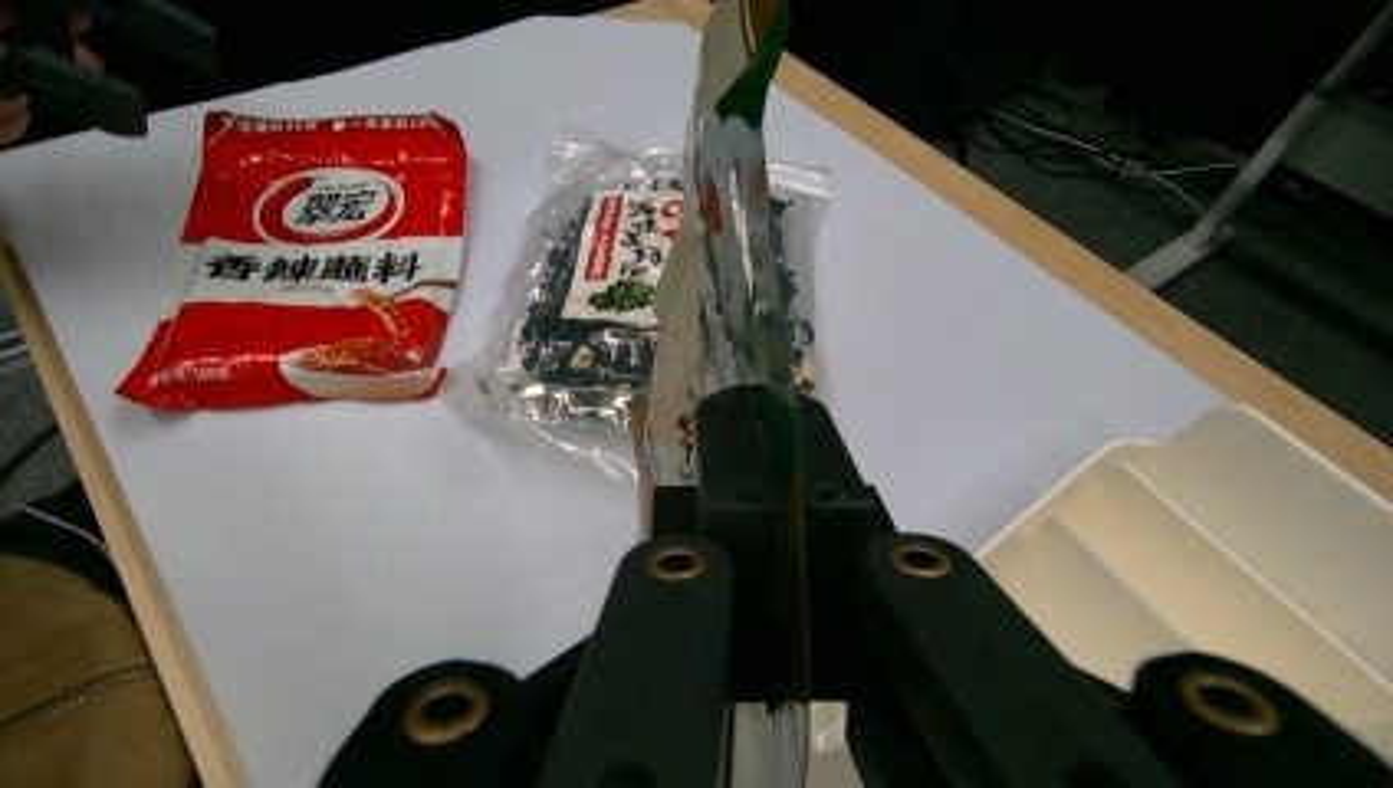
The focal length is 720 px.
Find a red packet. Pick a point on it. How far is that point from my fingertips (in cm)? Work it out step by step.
Where the fingertips would meet: at (751, 449), depth ≈ 11.2 cm
Red packet: at (320, 244), depth ≈ 41.1 cm
Ahead = object depth − fingertip depth = 41.1 − 11.2 = 29.9 cm
Right of the fingertips ≈ -22.5 cm
Down from the fingertips ≈ -9.6 cm
Total distance = √(ahead² + right² + down²) = √(29.9² + (-22.5)² + (-9.6)²) = 38.6 cm
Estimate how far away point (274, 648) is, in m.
0.285
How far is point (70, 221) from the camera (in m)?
0.411
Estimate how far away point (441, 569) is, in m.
0.311
